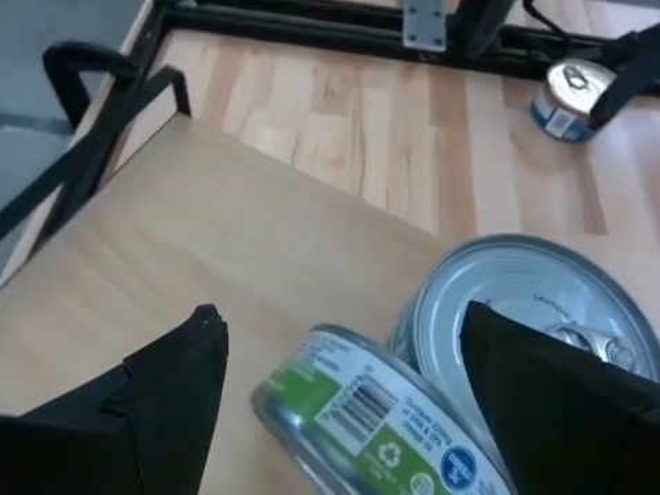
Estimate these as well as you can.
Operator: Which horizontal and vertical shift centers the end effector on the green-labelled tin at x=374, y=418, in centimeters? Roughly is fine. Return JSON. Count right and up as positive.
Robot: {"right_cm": 1, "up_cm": -2}
